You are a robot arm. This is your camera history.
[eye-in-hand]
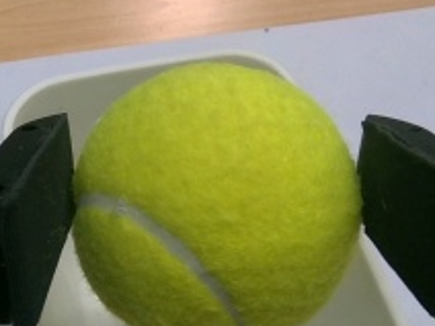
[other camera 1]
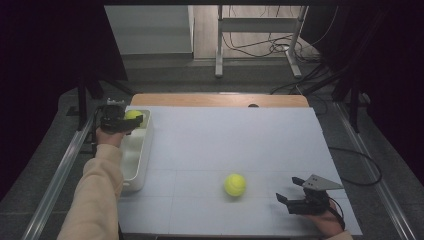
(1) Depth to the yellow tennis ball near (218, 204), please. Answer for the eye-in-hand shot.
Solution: Roughly 2.7 inches from the viewpoint.
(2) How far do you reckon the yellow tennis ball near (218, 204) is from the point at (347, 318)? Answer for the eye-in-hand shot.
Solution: Roughly 3.7 inches in a straight line.
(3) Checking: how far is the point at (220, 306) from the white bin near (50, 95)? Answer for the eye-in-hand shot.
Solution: Looks like 4.3 inches.
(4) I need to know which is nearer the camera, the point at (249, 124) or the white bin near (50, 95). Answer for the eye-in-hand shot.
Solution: The point at (249, 124) is the nearer one.
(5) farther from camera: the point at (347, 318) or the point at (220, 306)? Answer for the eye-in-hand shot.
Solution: That would be the point at (347, 318).
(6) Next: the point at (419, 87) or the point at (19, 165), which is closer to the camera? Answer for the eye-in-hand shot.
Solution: The point at (19, 165) is closer.
